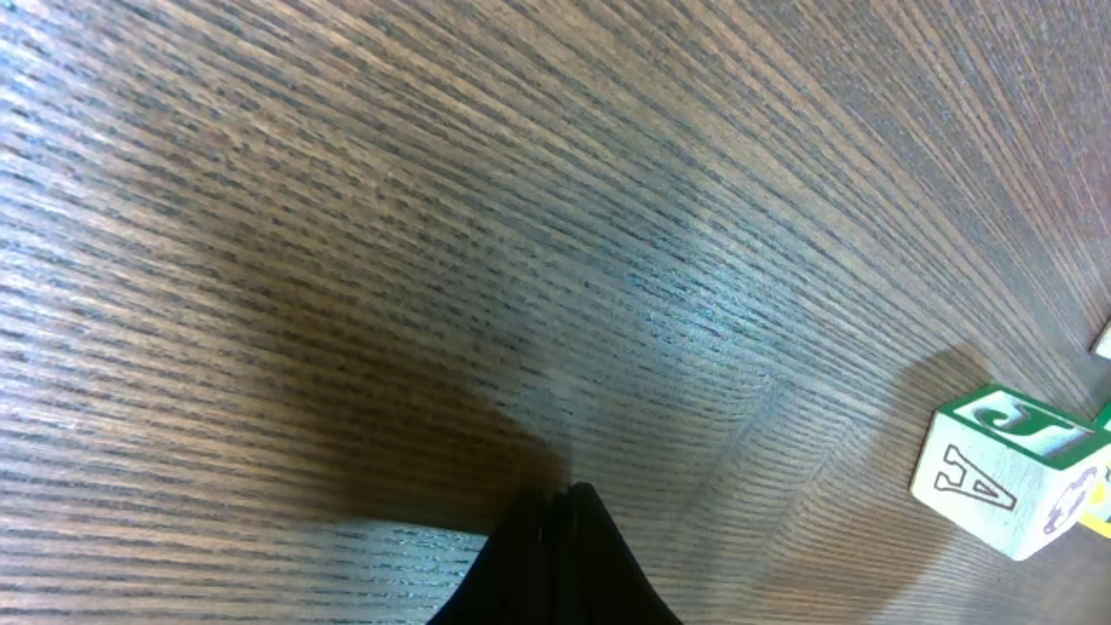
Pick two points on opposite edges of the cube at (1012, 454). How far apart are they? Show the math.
Real size ~ 4.1 cm
Edges: (976, 536), (1037, 401)
Apparent size = sqrt((1037 - 976)**2 + (536 - 401)**2) = 148 px
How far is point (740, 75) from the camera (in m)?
0.083
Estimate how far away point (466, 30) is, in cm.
6.4
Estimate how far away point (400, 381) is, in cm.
7.7
